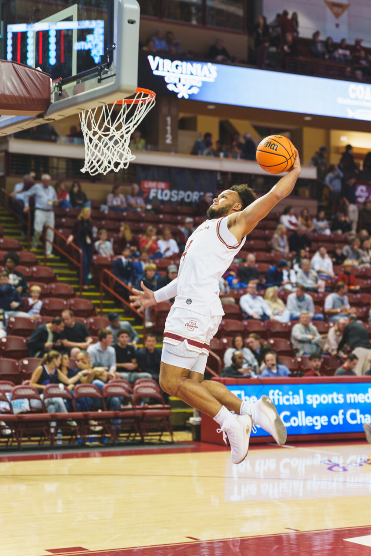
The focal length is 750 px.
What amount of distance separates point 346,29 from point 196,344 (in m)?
22.8

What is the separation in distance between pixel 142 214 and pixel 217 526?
12.2 meters

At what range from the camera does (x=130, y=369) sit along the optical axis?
39.5 ft

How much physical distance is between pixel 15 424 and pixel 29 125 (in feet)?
16.3

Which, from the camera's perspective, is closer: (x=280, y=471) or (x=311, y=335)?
(x=280, y=471)

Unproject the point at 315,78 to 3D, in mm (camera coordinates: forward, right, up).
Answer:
(20766, 3619, 5544)

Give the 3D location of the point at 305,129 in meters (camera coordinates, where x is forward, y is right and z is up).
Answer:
(25.94, 4.17, 5.16)

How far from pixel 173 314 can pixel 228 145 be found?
65.8 feet

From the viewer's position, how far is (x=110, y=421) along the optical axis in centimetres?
1101

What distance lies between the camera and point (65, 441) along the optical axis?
37.1 ft

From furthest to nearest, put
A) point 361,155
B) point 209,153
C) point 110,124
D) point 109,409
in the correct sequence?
point 361,155 > point 209,153 > point 109,409 > point 110,124

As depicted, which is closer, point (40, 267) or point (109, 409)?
point (109, 409)

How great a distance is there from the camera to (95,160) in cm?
721

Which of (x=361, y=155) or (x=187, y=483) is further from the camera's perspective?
(x=361, y=155)

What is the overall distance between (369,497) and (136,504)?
96.1 inches

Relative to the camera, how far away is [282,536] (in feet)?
19.9

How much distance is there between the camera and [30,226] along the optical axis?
54.1ft

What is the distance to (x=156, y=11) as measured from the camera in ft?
68.1

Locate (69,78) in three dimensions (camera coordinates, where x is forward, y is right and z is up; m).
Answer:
(6.34, -0.98, 1.69)

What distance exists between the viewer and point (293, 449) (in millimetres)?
11102

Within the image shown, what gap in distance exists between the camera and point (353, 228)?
2144 centimetres

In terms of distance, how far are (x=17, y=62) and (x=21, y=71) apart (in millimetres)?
169

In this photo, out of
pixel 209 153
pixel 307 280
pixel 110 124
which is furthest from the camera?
pixel 209 153
